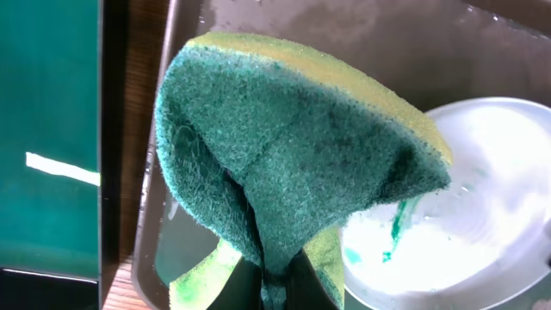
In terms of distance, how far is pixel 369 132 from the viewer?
0.062 m

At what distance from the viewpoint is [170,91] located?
0.207 feet

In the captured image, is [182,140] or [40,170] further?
[40,170]

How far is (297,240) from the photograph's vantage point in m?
0.074

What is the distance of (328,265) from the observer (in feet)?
0.355

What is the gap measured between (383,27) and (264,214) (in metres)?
0.148

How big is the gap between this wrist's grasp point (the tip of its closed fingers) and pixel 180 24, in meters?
0.134

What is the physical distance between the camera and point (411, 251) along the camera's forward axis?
0.230 m

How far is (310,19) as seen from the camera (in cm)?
16.4

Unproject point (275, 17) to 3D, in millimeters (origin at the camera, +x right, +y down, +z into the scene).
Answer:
(0, -81, 163)

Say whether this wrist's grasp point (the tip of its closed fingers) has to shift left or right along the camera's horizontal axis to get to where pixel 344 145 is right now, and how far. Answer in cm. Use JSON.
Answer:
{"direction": "right", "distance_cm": 1.7}

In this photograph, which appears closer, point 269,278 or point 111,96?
point 269,278

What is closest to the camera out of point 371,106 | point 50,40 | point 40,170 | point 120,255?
point 371,106

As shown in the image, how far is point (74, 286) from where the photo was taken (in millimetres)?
221

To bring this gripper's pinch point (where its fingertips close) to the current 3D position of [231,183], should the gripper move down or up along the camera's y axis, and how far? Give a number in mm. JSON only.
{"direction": "up", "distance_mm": 26}

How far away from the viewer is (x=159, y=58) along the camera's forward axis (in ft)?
0.555

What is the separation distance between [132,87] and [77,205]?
0.330 ft

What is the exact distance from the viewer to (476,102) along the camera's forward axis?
183 mm

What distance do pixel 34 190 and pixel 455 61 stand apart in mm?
300

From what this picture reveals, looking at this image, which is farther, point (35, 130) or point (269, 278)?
point (35, 130)

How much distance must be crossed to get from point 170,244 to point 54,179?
0.309ft

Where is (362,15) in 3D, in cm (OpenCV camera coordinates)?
(5.1, -8.3, 16.3)

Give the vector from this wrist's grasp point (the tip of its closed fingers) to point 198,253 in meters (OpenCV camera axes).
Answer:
(-0.061, 0.045, 0.128)

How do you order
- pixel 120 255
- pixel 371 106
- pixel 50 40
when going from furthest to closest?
pixel 120 255
pixel 50 40
pixel 371 106

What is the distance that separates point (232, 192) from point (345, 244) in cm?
17.6

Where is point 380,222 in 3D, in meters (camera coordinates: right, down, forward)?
(0.081, 0.052, 0.218)

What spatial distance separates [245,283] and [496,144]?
0.212 meters
